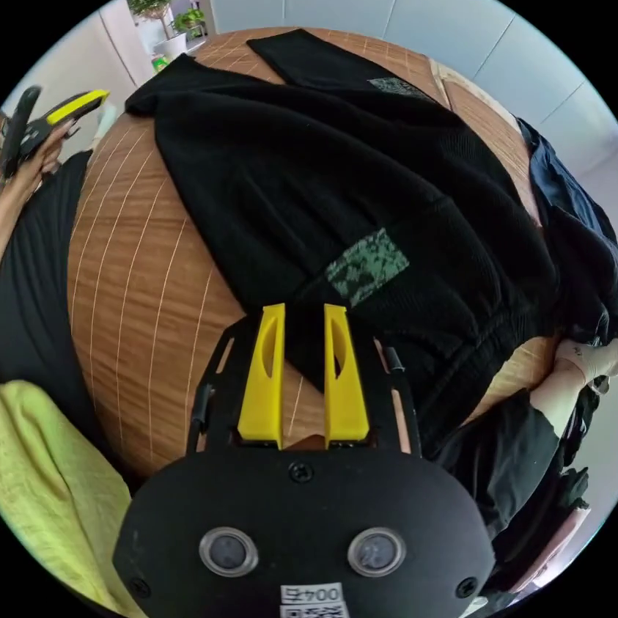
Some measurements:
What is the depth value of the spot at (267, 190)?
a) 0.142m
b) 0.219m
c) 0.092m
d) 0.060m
a

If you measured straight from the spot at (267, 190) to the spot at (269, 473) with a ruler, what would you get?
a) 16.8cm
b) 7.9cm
a

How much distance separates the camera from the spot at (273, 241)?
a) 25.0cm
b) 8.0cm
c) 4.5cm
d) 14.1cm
d

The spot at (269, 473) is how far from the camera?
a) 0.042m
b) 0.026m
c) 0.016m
a

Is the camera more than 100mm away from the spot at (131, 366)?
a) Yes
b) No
a

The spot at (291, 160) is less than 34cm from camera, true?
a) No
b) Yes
b

